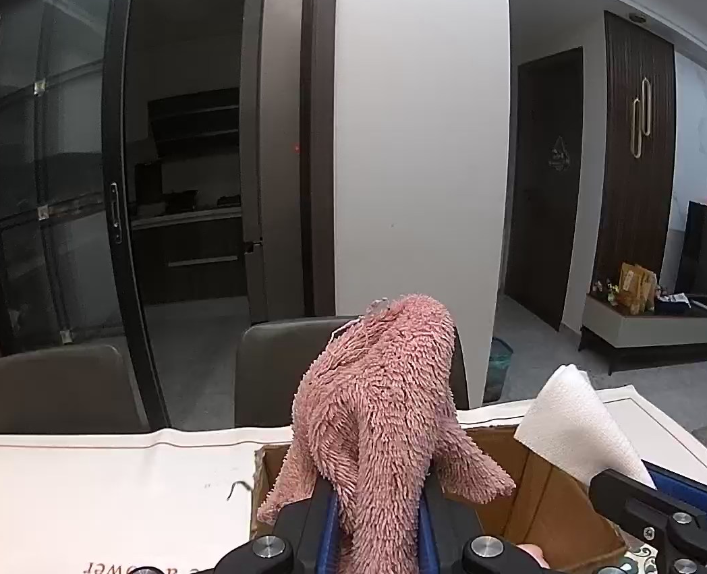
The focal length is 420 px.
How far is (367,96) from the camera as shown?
1220 millimetres

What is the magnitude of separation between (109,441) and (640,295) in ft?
8.513

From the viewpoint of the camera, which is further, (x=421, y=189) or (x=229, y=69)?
(x=229, y=69)

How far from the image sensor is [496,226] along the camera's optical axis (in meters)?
1.393

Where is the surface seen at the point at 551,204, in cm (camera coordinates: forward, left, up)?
(286.8, -147.6, 68.3)

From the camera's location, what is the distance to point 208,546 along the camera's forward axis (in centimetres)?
35.1

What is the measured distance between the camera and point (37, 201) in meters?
1.232

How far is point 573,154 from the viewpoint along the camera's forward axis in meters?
2.530

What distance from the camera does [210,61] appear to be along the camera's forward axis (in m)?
2.885

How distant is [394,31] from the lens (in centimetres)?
116.4

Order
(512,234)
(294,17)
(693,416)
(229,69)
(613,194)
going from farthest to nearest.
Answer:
1. (512,234)
2. (229,69)
3. (613,194)
4. (693,416)
5. (294,17)

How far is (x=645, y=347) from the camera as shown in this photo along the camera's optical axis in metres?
2.082

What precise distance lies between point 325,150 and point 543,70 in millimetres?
2515

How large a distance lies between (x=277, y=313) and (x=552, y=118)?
255.2cm

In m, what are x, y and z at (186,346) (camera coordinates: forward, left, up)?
(2.517, 1.083, -0.350)

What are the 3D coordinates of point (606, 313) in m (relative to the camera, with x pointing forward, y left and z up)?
(2.165, -1.511, -0.105)

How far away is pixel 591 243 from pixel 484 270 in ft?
4.723

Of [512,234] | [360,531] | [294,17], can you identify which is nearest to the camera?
[360,531]

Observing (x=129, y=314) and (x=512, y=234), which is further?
(x=512, y=234)

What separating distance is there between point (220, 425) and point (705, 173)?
3593 millimetres

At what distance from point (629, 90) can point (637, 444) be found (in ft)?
8.201

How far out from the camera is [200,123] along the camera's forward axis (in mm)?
3110

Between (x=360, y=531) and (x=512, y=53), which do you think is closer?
(x=360, y=531)
